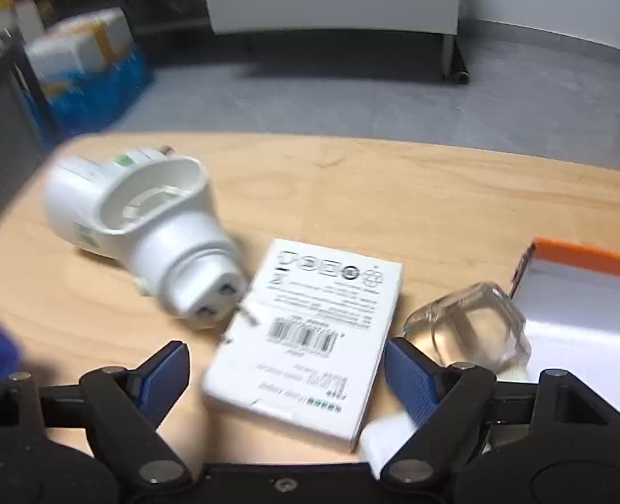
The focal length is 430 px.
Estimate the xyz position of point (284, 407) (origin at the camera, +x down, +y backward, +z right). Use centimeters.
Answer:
(5.1, -13.3, -0.8)

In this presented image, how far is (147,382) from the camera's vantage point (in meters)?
0.096

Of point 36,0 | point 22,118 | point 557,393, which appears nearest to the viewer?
point 557,393

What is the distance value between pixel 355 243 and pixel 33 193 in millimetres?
233

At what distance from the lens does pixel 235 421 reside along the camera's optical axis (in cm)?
15.5

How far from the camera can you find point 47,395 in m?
0.078

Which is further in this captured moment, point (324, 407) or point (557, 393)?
point (324, 407)

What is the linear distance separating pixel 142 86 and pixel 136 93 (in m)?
0.038

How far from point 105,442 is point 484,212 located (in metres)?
0.207

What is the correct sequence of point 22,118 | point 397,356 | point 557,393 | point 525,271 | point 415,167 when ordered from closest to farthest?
1. point 557,393
2. point 397,356
3. point 525,271
4. point 415,167
5. point 22,118

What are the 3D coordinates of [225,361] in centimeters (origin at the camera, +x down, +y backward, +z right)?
(3.8, -14.5, -2.9)

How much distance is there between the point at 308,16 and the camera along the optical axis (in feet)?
2.801

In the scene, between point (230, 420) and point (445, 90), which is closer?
point (230, 420)

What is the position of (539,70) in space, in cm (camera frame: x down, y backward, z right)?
(-53.5, -106.6, 69.4)

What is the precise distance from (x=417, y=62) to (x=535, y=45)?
1.608 ft

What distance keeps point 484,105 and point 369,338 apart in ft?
3.216

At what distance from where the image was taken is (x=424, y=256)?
20.1 centimetres

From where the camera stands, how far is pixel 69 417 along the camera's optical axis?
79mm

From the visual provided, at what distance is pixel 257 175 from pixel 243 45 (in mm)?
1177

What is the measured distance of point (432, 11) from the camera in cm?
79.0

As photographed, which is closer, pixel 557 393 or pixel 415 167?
pixel 557 393

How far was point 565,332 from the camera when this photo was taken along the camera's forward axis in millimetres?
157

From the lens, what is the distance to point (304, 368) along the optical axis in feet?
0.463
